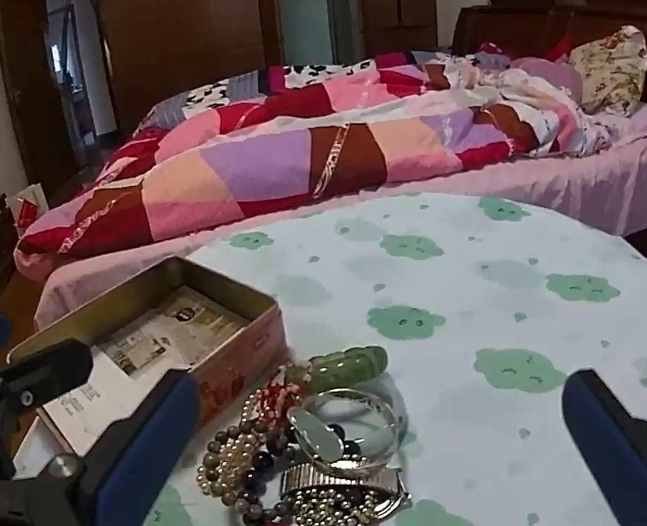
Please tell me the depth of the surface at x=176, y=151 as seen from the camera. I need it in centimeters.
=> About 111.8 centimeters.
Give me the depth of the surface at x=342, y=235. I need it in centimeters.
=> Close to 49.8 centimeters.
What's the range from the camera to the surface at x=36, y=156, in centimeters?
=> Maybe 296.3 centimeters.
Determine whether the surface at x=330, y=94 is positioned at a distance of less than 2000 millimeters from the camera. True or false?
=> True.
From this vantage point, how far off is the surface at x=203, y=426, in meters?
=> The surface at x=203, y=426 sits about 0.286 meters away.
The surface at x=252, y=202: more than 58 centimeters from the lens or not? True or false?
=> True.
